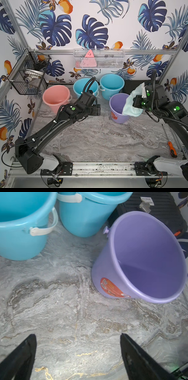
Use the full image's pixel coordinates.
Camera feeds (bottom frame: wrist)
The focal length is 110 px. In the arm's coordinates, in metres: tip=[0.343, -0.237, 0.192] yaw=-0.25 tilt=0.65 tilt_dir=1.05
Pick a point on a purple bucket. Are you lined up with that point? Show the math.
Purple bucket: pixel (147, 257)
Where the gripper would land if lowered straight down: (64, 312)
Error right in the picture ≈ 0.232 m
Error up in the picture ≈ 0.146 m
Picture right, in the arm's axes = (cos(yaw), sin(yaw)) = (cos(-0.25), sin(-0.25)) = (0.969, -0.247)
Picture up, in the arm's axes = (-sin(yaw), cos(yaw)) = (0.247, 0.969)
Move = error right × picture right + error up × picture up = 0.232 × (0.969, -0.247) + 0.146 × (0.247, 0.969) = (0.261, 0.084) m
New position = tip + move = (0.343, -0.237) + (0.261, 0.084) = (0.604, -0.153) m
Length of the move = √(0.261² + 0.084²) = 0.274 m
Lined up (within 0.02 m)? 0.274 ≥ 0.02, so no
